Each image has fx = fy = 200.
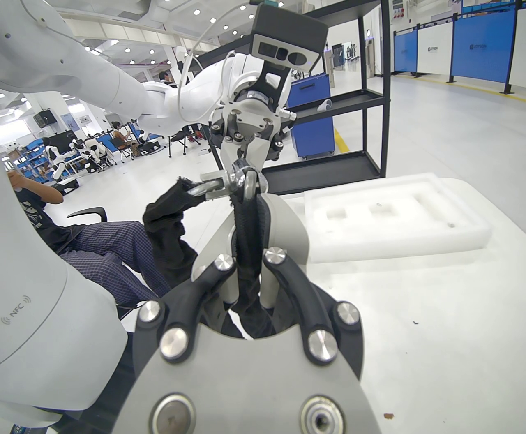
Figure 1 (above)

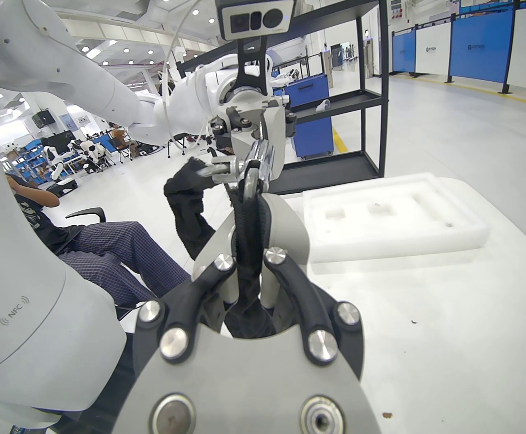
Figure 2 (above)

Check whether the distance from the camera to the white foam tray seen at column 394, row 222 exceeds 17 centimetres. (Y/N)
Y
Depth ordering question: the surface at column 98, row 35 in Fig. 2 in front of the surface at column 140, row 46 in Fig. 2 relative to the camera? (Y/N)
Y
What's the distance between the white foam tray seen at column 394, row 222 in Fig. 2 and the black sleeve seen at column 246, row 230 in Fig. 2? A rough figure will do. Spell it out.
thirty-eight centimetres
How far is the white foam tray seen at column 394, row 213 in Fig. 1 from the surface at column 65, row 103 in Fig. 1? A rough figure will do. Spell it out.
seven hundred twenty-three centimetres
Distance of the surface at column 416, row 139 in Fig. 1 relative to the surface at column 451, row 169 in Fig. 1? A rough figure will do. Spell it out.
sixty-three centimetres
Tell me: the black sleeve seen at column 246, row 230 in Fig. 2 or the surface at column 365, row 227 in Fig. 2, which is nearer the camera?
the black sleeve seen at column 246, row 230 in Fig. 2
